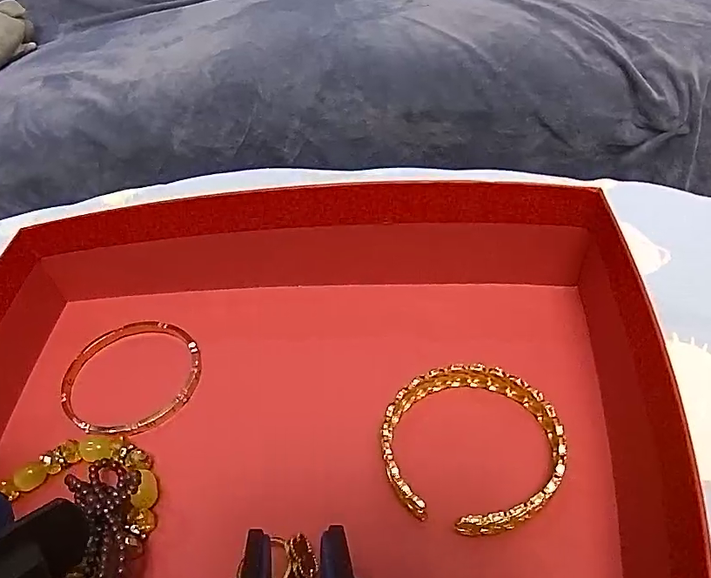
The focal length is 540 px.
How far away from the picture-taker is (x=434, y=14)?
2.098 ft

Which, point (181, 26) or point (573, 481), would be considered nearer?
point (573, 481)

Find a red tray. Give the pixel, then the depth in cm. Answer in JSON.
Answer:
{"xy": [665, 388], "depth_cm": 12.1}

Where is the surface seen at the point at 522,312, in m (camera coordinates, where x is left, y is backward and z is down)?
(-0.064, -0.201, 0.007)

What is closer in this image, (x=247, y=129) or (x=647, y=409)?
(x=647, y=409)

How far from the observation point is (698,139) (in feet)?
1.949

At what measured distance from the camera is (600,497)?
0.145 meters

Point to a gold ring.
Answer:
(295, 567)

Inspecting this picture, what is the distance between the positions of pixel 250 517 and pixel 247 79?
2.022 feet

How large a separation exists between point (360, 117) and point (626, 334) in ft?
1.849

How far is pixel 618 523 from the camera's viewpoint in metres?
0.138

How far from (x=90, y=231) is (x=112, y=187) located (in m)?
0.596

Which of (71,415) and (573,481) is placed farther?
(71,415)

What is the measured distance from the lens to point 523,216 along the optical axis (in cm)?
19.1

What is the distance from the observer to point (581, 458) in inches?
6.11

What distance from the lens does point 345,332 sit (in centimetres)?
20.3

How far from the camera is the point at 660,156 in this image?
0.631 metres

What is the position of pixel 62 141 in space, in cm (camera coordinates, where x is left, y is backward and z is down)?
(41.8, -70.0, -24.2)

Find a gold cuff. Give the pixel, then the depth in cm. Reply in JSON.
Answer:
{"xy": [473, 440], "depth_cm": 16.5}

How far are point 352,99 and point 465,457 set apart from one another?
57.0 cm
